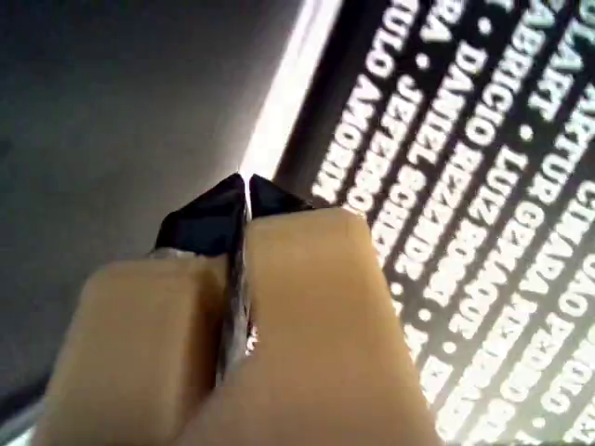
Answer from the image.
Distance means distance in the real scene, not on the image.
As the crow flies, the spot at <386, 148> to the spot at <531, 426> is 37.0 centimetres.
